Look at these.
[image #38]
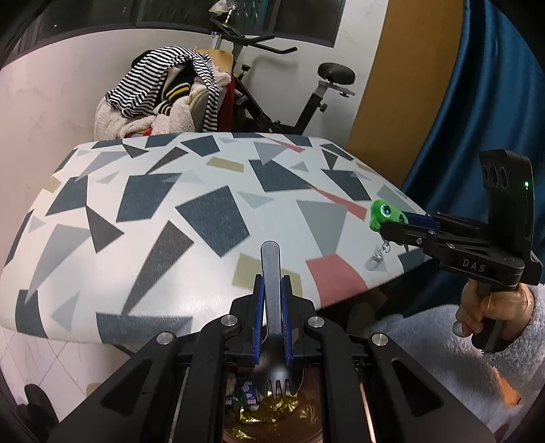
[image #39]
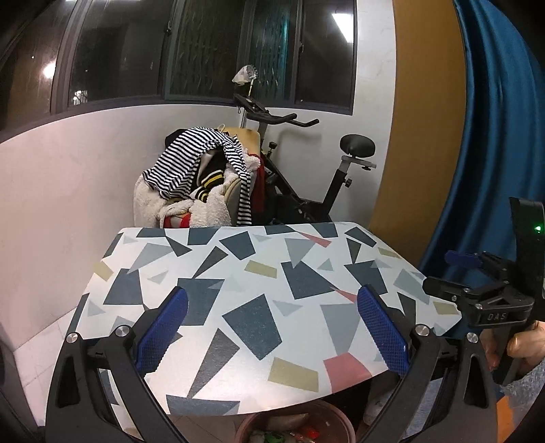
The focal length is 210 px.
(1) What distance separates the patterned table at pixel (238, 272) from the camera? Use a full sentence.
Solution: From where the picture was taken, the patterned table at pixel (238, 272) is about 523 millimeters away.
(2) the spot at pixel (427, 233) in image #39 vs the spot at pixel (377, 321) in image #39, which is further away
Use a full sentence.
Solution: Between the spot at pixel (427, 233) in image #39 and the spot at pixel (377, 321) in image #39, the more distant from the lens is the spot at pixel (427, 233) in image #39.
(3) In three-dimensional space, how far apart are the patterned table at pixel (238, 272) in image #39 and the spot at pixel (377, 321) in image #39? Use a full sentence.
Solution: As the crow flies, the patterned table at pixel (238, 272) in image #39 to the spot at pixel (377, 321) in image #39 is 464 millimeters.
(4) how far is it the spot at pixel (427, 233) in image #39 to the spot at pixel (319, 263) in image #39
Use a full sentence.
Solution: As the crow flies, the spot at pixel (427, 233) in image #39 to the spot at pixel (319, 263) in image #39 is 522 millimeters.
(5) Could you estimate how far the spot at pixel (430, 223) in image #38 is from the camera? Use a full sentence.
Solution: The spot at pixel (430, 223) in image #38 sits 169 millimeters from the camera.
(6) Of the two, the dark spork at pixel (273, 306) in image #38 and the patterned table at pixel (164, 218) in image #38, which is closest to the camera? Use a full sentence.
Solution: Of the dark spork at pixel (273, 306) in image #38 and the patterned table at pixel (164, 218) in image #38, the one in front from the camera's view is the dark spork.
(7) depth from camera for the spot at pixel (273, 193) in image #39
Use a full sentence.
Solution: In camera coordinates, the spot at pixel (273, 193) in image #39 has a depth of 1383 millimeters.
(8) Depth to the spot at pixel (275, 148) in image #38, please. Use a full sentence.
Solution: The depth of the spot at pixel (275, 148) in image #38 is 564 millimeters.
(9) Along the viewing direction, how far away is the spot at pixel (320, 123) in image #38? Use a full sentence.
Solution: In camera coordinates, the spot at pixel (320, 123) in image #38 has a depth of 1240 millimeters.
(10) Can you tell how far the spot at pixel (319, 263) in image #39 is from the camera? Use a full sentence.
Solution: The spot at pixel (319, 263) in image #39 sits 579 millimeters from the camera.
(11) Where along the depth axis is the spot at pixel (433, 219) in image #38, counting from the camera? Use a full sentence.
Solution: The spot at pixel (433, 219) in image #38 appears at a camera distance of 174 millimeters.
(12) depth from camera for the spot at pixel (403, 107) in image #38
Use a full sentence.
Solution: The spot at pixel (403, 107) in image #38 is at a depth of 563 millimeters.
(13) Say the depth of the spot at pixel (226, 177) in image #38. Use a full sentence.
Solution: Looking through the camera, the spot at pixel (226, 177) in image #38 is about 404 millimeters away.
